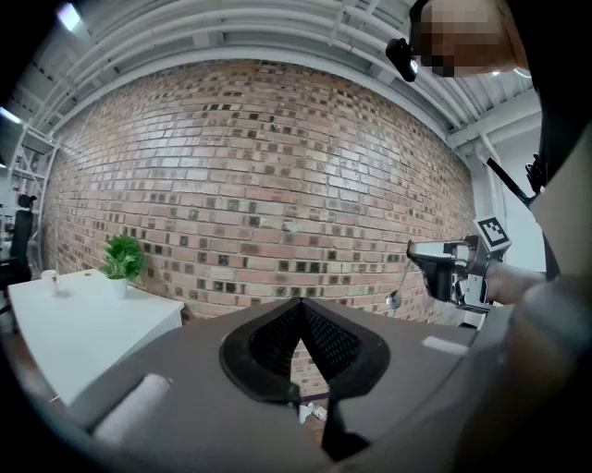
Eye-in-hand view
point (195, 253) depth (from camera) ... 52.7 centimeters.
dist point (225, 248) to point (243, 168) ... 36.2 centimeters.
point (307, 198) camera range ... 62.7 centimeters.
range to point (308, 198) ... 62.8 centimeters.
